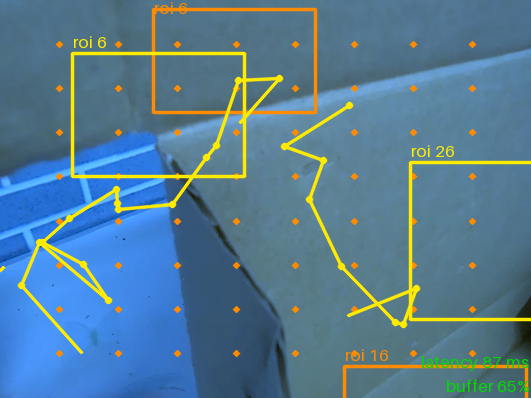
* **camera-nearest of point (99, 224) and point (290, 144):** point (290, 144)
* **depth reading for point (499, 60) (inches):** 4.2
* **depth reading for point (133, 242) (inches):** 14.3
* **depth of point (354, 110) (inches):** 3.3
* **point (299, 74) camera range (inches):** 2.9
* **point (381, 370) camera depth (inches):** 7.2
